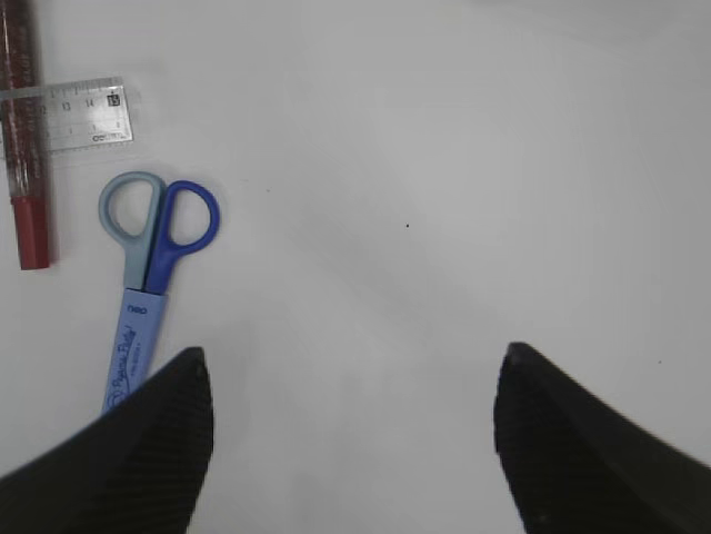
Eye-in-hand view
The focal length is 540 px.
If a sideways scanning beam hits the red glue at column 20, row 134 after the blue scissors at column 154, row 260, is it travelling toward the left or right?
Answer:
Left.
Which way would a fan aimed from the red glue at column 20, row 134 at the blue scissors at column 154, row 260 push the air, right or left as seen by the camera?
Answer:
Right.
